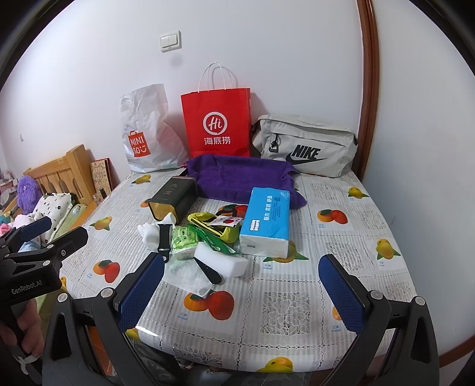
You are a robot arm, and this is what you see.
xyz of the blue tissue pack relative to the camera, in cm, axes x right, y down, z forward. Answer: (4.2, 5.2, 32.0)
